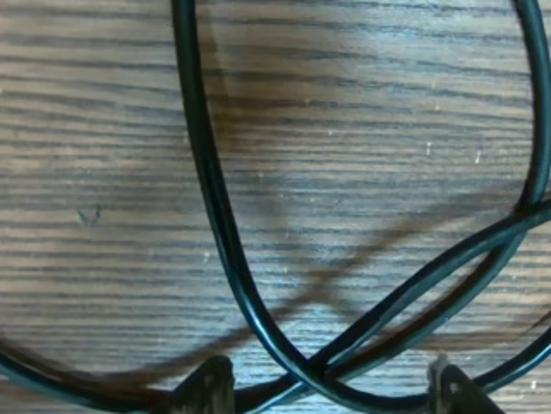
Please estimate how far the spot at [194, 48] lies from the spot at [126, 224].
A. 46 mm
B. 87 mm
A
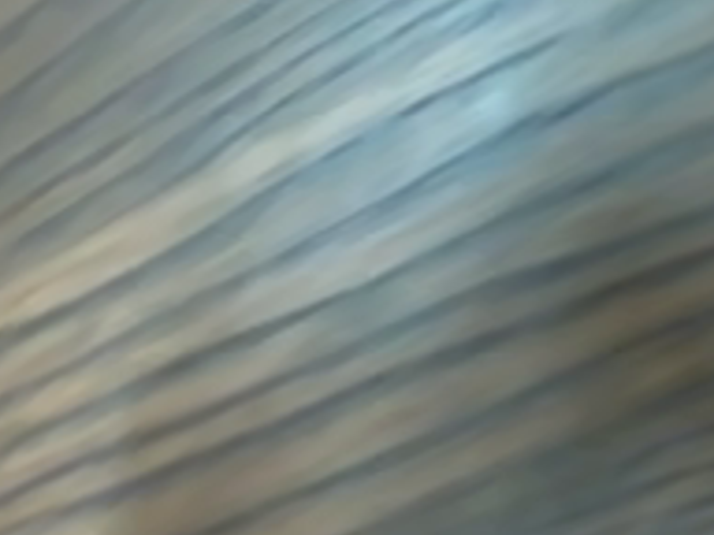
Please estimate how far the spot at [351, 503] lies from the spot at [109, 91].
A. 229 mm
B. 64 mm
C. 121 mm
B
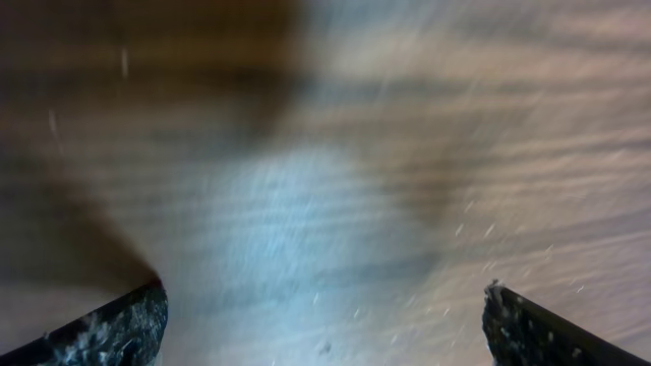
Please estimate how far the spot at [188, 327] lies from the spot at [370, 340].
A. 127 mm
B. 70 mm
B
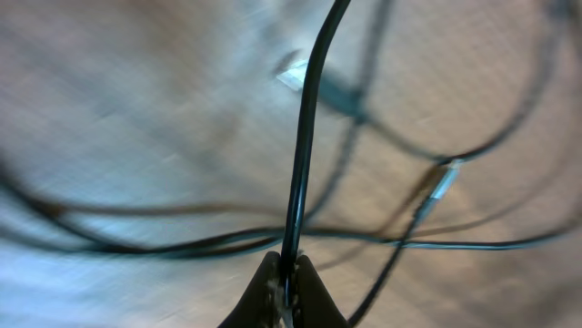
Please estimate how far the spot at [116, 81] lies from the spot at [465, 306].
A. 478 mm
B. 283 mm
B
